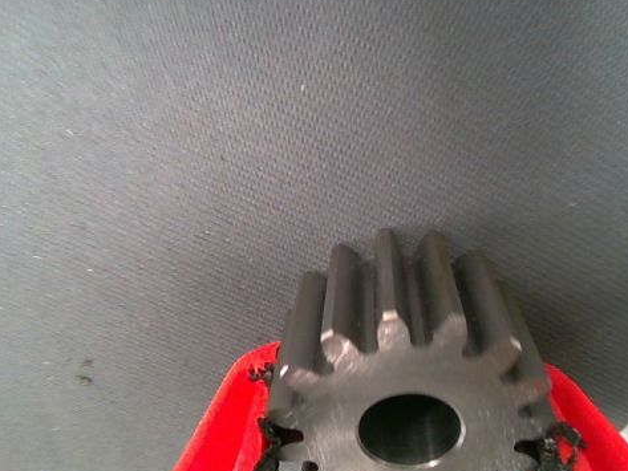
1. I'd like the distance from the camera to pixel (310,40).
3.0 inches, roughly.
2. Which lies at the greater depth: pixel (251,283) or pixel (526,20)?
Pixel (251,283) is more distant.
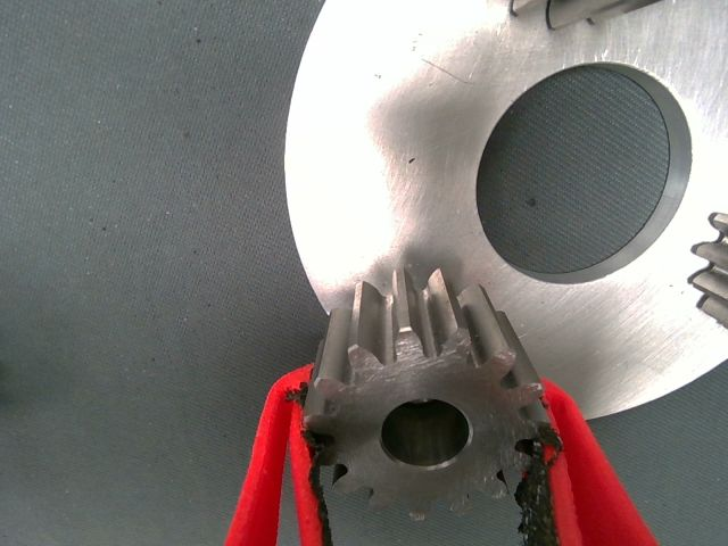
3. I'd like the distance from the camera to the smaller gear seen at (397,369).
2.8 inches, roughly.
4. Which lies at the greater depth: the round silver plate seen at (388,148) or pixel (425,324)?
The round silver plate seen at (388,148) is more distant.
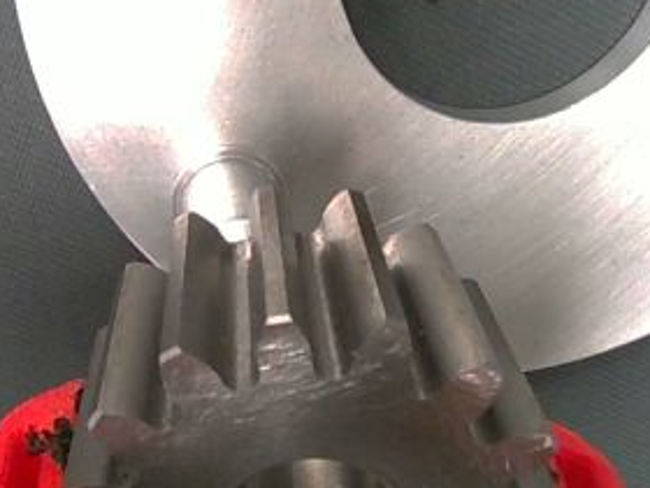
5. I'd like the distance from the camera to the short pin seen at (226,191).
5.2 inches, roughly.
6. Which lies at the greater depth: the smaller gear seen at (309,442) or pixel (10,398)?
Pixel (10,398) is more distant.
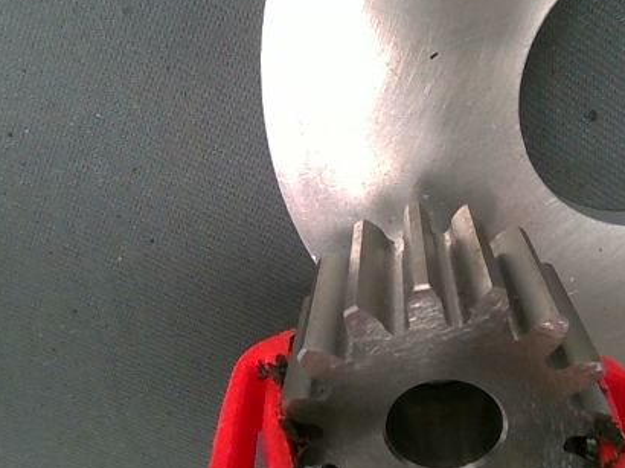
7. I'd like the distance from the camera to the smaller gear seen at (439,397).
3.3 inches, roughly.
